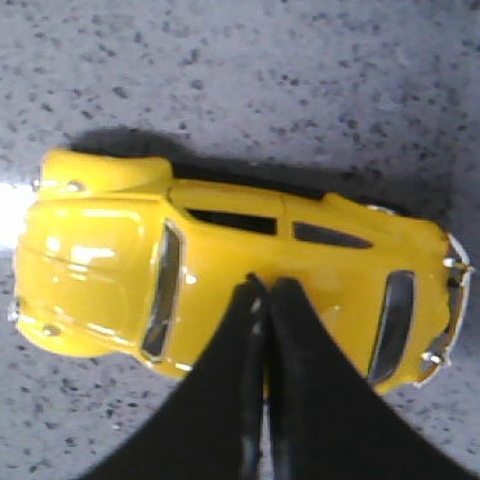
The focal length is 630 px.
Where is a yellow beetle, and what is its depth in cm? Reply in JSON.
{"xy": [133, 253], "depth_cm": 12.9}
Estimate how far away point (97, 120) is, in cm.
16.0
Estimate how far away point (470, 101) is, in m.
0.165
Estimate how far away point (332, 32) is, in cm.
16.1
